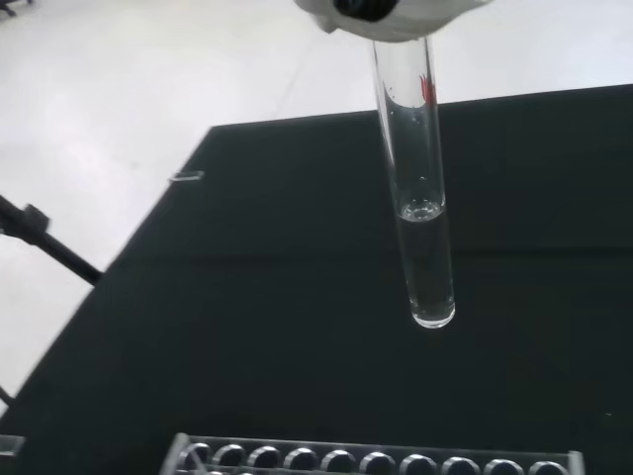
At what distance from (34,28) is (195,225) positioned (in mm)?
3239

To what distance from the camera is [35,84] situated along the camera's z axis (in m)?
2.64

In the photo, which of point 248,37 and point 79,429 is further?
point 248,37

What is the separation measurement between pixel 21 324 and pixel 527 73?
1.28 m

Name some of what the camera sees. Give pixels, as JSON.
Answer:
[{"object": "test tube", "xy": [415, 198]}]

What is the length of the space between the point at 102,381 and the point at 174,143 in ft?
4.75

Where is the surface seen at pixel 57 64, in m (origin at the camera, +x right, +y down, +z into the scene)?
(-1.192, -0.794, 2.784)

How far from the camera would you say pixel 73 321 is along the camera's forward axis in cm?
64.6

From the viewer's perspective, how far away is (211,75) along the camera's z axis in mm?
2267

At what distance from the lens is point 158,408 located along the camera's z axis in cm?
52.4

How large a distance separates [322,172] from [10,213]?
1.213ft

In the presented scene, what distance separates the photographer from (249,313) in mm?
599

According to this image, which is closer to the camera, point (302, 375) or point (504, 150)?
point (302, 375)

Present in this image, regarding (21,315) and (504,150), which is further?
(21,315)

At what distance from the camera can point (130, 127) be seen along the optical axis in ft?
6.86

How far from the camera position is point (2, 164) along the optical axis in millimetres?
2062

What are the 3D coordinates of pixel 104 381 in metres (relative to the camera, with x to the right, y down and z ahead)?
(-0.199, 0.132, 0.563)

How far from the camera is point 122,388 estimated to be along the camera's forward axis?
0.55 m
